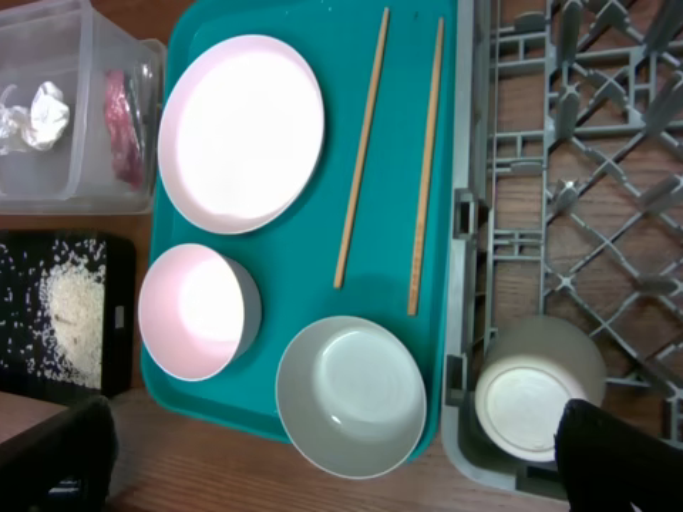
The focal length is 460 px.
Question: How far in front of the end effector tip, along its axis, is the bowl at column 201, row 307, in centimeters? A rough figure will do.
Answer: 32 cm

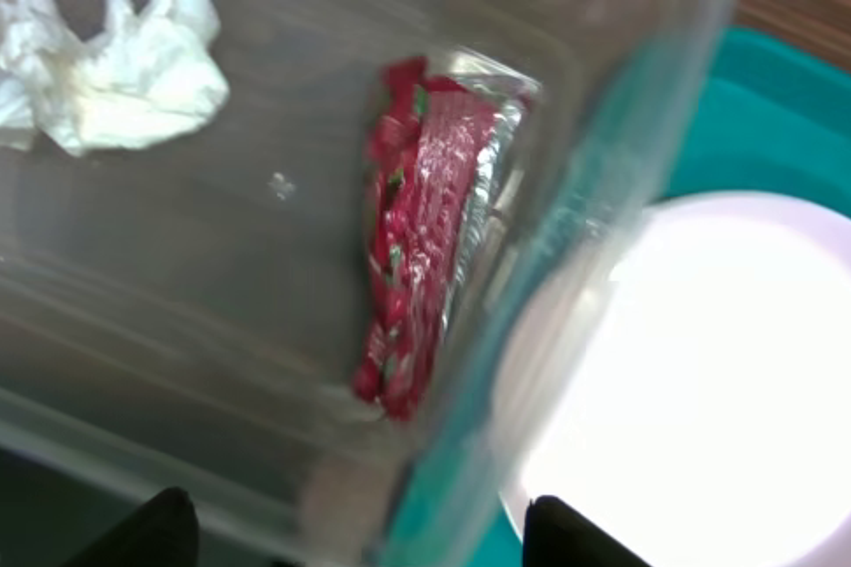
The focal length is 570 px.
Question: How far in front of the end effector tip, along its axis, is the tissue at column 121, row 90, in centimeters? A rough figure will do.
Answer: 14 cm

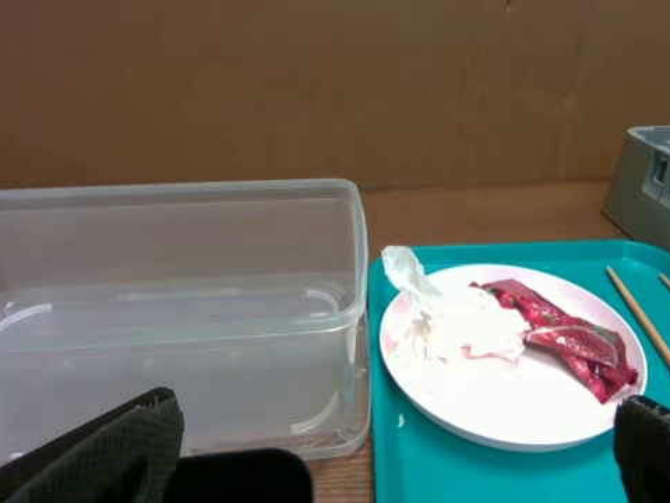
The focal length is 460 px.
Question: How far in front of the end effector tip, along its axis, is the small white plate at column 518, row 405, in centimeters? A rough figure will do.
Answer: 15 cm

